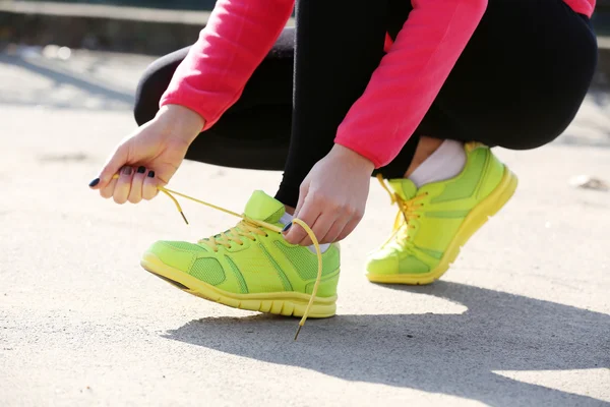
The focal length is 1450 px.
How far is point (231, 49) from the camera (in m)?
2.033
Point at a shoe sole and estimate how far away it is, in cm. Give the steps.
Pixel: (242, 299)
Edges: (142, 267), (333, 313)
Size in pixels = sqrt((333 - 142)^2 + (313 - 267)^2) = 196 px
True size: about 26.0 cm
Distance from the camera = focal length * true size / size in pixels = 1450 * 26.0 / 196 = 192.3 cm
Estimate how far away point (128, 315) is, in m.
1.904
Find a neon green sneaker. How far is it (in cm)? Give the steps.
Pixel: (251, 267)
Edges: (145, 252), (337, 277)
Size in pixels = sqrt((337 - 145)^2 + (277 - 252)^2) = 194 px
True size: about 25.5 cm
Distance from the camera = focal length * true size / size in pixels = 1450 * 25.5 / 194 = 190.6 cm
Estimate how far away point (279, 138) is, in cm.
221.6
